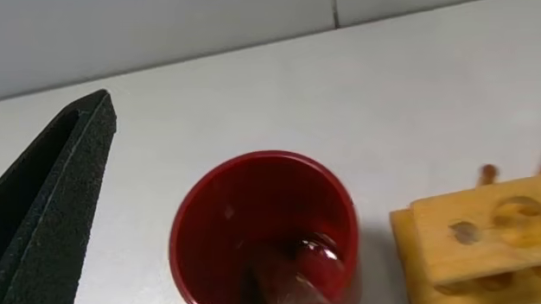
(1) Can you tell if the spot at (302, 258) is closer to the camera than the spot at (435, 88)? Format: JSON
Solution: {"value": true}
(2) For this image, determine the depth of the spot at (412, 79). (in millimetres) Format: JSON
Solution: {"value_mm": 376}
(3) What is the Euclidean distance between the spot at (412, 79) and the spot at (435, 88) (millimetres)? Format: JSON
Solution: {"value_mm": 17}
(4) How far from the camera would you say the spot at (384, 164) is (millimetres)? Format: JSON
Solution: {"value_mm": 347}
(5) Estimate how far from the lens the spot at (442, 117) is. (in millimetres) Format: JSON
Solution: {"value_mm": 355}
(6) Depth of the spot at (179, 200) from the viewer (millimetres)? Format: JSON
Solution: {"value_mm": 364}
